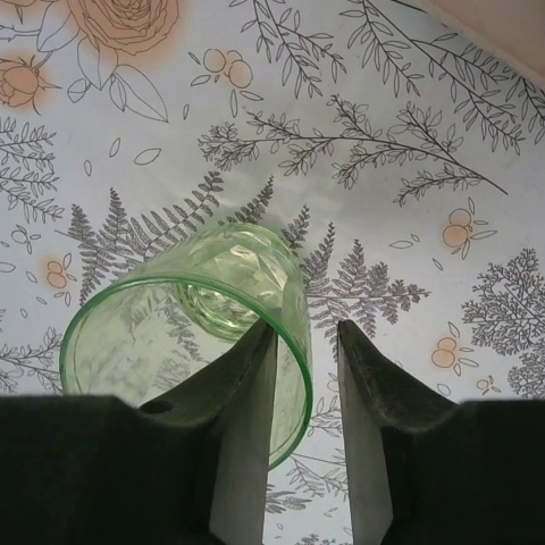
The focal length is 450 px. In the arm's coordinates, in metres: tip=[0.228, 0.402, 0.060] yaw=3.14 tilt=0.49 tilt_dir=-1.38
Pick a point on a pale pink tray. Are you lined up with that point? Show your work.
Pale pink tray: at (528, 33)
Spot straight below the gripper: (320, 272)
Gap right in the image ≈ 0.070 m
Gap up in the image ≈ 0.092 m
Image right, in the arm's axes = (cos(yaw), sin(yaw)) = (cos(3.14), sin(3.14)) = (-1.000, 0.002)
Image up, in the arm's axes = (-sin(yaw), cos(yaw)) = (-0.002, -1.000)
Move = gap right × image right + gap up × image up = 0.070 × (-1.000, 0.002) + 0.092 × (-0.002, -1.000) = (-0.070, -0.092) m
Goal = tip + move = (0.228, 0.402) + (-0.070, -0.092) = (0.158, 0.310) m
Length of the move = √((-0.070)² + (-0.092)²) = 0.116 m
Lined up (within 0.02 m)? 0.116 ≥ 0.02, so no
